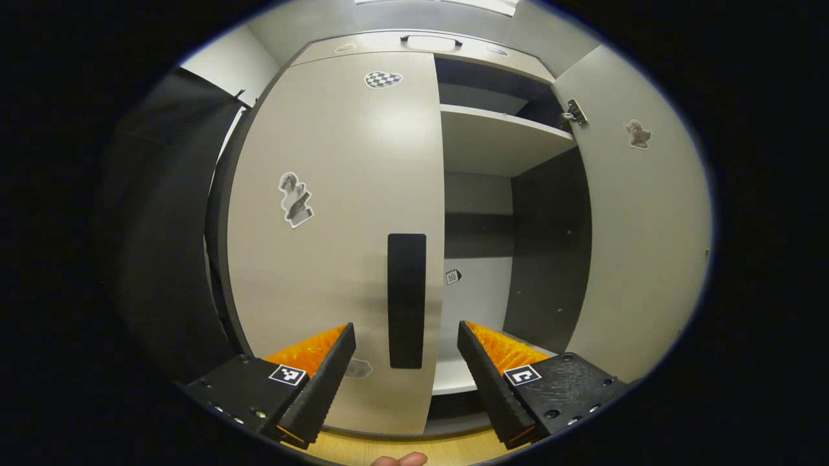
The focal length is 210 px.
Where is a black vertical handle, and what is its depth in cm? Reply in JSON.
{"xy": [406, 301], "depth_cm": 15.5}
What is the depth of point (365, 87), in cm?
18.6
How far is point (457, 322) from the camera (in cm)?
47.8
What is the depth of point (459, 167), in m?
0.42
